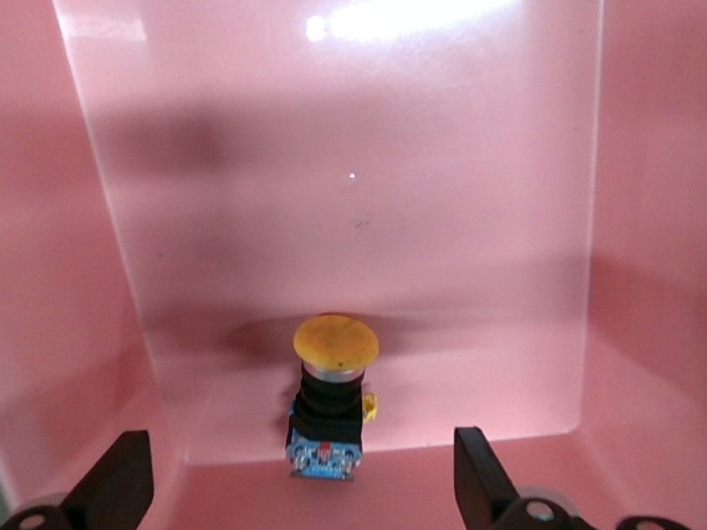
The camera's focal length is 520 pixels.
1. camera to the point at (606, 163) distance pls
214 mm
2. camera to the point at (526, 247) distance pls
243 mm
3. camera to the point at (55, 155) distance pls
201 mm
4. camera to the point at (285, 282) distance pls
248 mm
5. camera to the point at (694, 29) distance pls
158 mm
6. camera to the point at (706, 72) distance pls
156 mm
